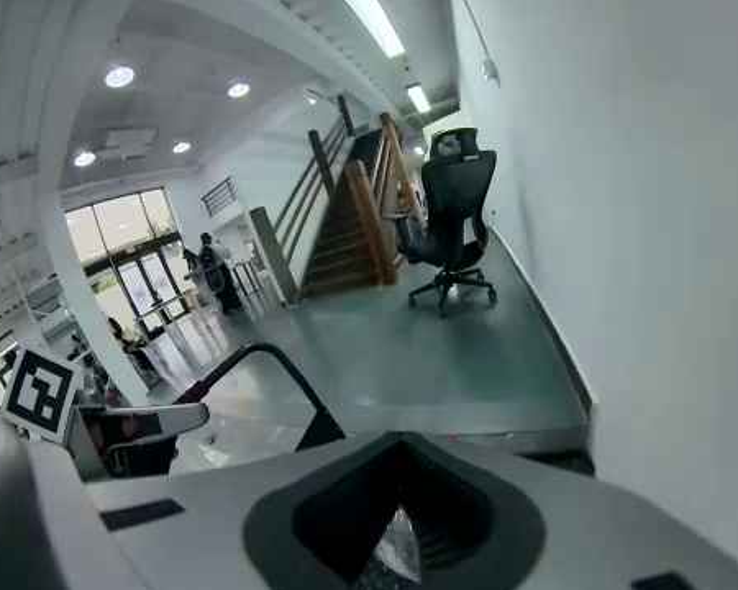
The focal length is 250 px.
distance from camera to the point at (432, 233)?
roughly 154.0 cm
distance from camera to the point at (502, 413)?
roughly 78.5 cm
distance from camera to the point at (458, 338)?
roughly 137.8 cm
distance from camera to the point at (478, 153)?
roughly 125.2 cm
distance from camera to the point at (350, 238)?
roughly 371.6 cm
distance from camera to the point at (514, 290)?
roughly 162.9 cm
